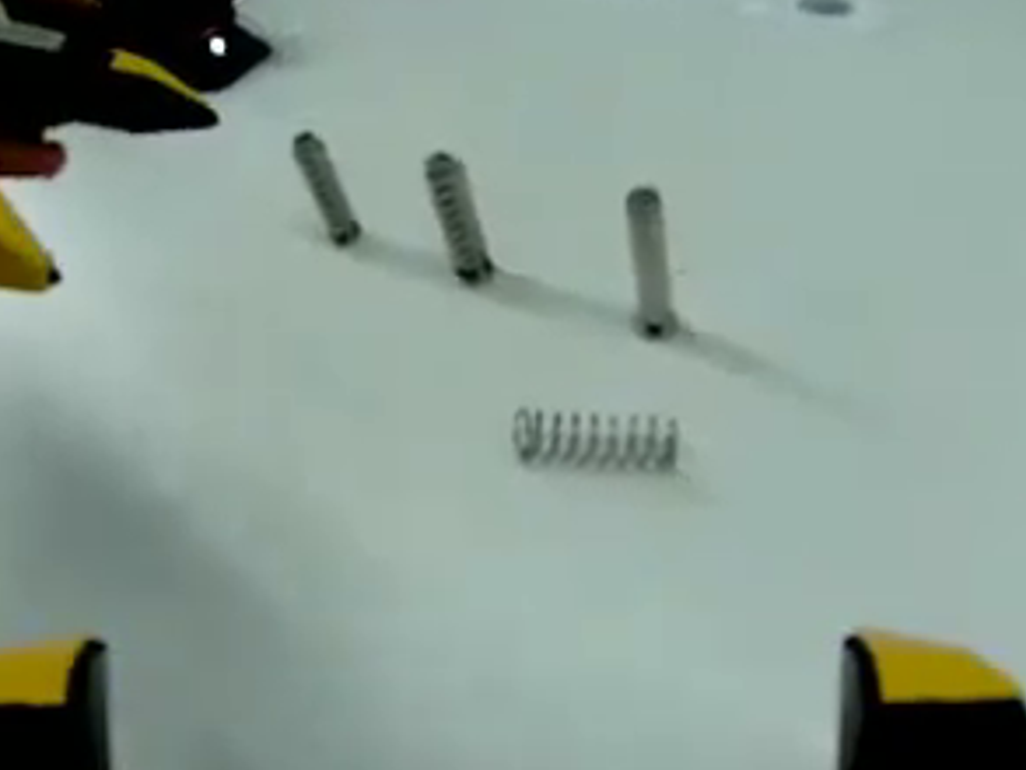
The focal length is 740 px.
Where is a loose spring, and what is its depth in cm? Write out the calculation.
Location: (597, 439)
Endpoints: (511, 436), (679, 446)
Apparent size = sqrt((679 - 511)**2 + (446 - 436)**2) = 168 px
Actual size ~ 5.4 cm
Distance = focal length * actual size / apparent size = 740 * 5.4 / 168 = 23.8 cm
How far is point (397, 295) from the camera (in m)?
0.312
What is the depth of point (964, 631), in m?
0.151
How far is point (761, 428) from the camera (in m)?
0.219
